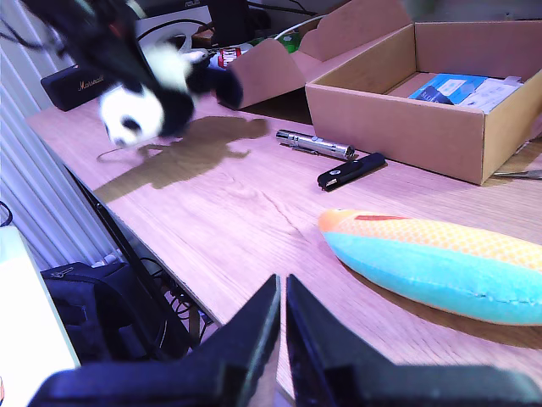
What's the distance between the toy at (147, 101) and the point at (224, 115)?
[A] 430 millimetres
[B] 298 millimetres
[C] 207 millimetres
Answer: [C]
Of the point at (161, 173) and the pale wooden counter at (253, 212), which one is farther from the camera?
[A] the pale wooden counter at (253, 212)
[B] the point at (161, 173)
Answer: [B]
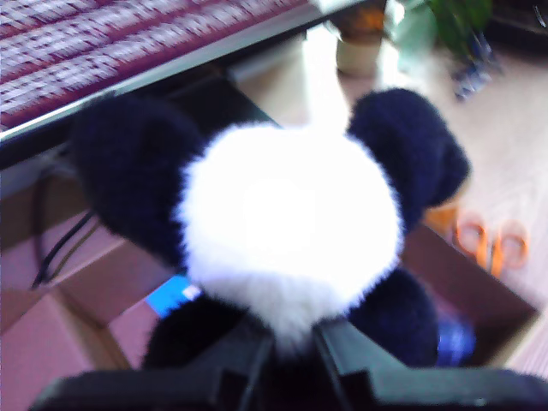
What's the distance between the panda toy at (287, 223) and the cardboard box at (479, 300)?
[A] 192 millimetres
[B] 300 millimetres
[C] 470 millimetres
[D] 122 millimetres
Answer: [A]
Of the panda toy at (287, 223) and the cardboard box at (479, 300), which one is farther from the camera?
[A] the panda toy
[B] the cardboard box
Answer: [B]
